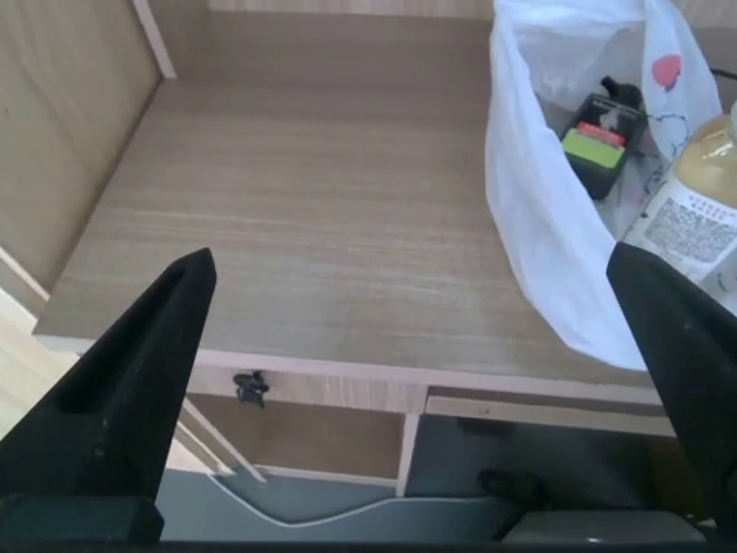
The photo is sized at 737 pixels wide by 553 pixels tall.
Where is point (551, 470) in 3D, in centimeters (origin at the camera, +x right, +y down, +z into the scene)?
(37.6, 39.8, 103.3)

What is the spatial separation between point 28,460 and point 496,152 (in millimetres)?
380

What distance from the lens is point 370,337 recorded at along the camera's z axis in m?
0.397

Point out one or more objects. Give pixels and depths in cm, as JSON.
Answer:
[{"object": "bag", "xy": [545, 231], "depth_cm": 34.6}]

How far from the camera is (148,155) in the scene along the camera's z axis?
0.512 meters

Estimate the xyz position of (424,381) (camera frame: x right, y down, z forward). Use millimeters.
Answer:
(44, 83, 398)

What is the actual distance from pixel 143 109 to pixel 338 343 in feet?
1.193

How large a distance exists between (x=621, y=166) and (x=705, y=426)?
0.416 m

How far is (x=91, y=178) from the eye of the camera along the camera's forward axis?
0.487 meters

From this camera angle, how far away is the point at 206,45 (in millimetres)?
618

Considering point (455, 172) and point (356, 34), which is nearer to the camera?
point (455, 172)

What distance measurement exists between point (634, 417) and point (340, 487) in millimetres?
694

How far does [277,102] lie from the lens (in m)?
0.558

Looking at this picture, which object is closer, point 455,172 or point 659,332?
point 659,332

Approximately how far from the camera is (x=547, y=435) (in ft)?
3.539

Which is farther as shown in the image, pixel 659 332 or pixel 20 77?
pixel 20 77

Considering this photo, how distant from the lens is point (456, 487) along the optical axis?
1.014 m

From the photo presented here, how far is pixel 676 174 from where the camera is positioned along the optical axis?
33.1 cm
